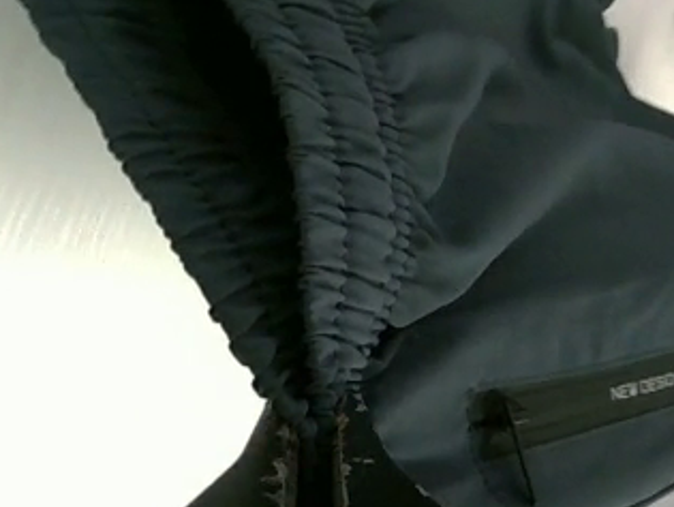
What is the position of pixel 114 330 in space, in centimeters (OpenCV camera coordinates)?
(-7.4, 2.6, 27.6)

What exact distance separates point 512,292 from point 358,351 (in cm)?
12.6

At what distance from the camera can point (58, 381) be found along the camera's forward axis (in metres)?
0.266

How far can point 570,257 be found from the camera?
27.1 centimetres

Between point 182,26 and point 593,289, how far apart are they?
162mm

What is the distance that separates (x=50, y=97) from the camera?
0.219m

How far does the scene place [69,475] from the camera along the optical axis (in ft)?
0.950

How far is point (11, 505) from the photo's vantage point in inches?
10.72

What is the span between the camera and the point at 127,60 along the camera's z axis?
15.4 cm

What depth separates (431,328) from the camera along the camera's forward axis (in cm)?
23.0

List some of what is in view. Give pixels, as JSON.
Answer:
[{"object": "navy shorts", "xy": [533, 148]}]

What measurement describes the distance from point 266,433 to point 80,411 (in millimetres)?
179

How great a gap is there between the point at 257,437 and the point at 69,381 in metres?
0.170

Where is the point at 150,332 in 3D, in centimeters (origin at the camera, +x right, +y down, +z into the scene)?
(-6.6, 2.8, 29.1)

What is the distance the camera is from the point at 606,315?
271 mm
